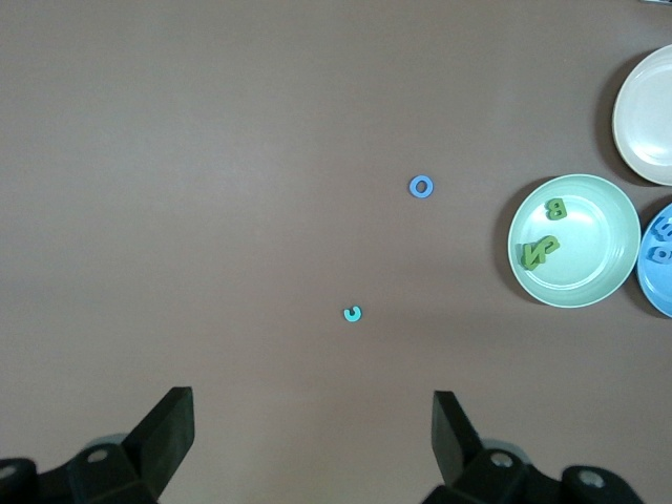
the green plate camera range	0.624 metres
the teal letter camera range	0.627 metres
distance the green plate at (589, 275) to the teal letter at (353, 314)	0.370 metres
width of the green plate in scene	0.195 metres
